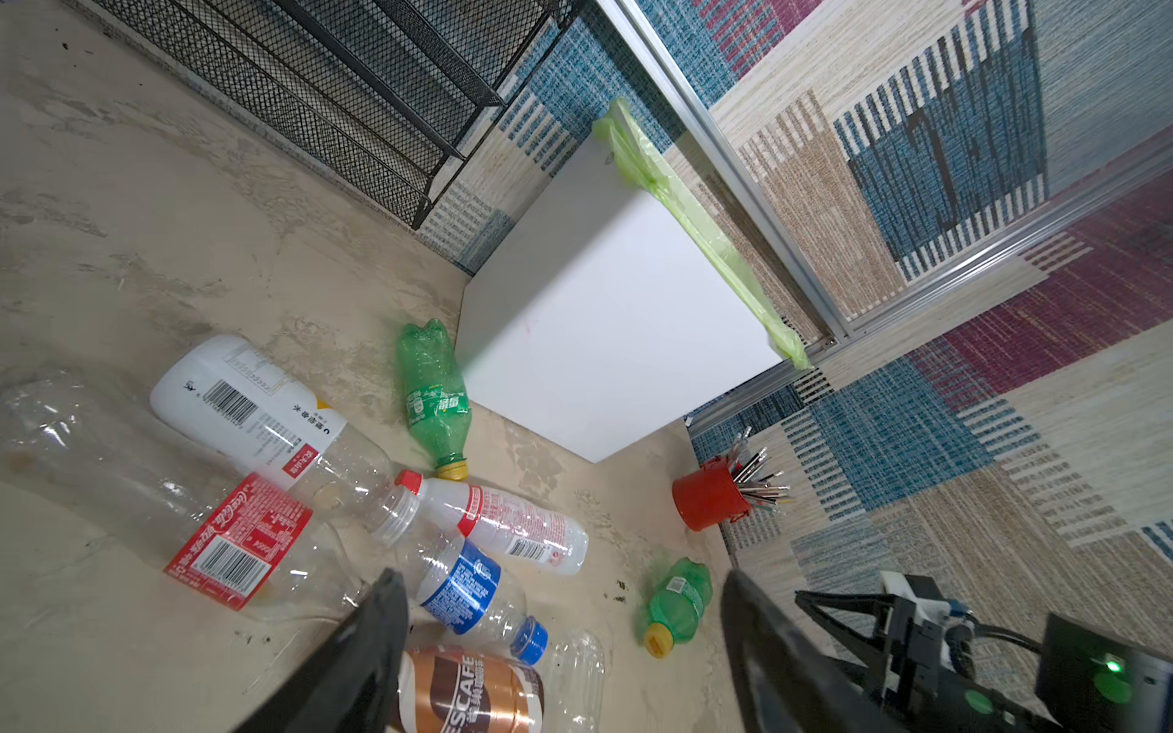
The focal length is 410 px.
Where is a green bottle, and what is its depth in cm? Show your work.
Location: (434, 383)
Opposite edges: (406, 406), (467, 397)
Apparent span = sqrt((467 - 406)^2 + (406 - 397)^2) = 62 px
True span: about 5.9 cm
Distance = focal length * true span / apparent span = 410 * 5.9 / 62 = 39.0 cm
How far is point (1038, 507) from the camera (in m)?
0.573
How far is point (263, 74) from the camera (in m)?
0.460
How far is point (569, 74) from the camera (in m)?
0.513
